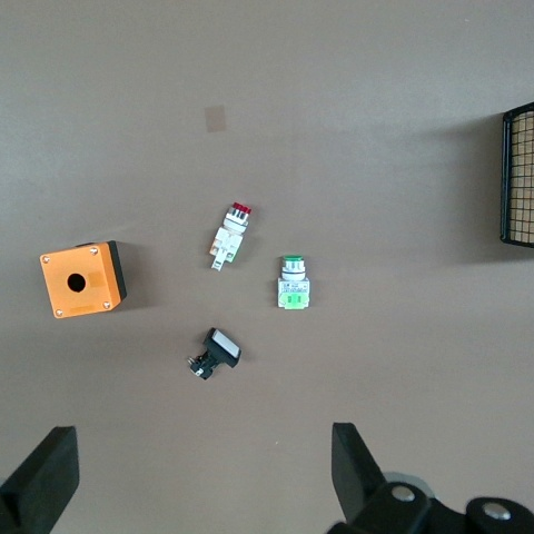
| lateral and vertical end effector move to the orange box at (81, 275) (inches; use signs: + is right and up) | -6.5, 1.1 |
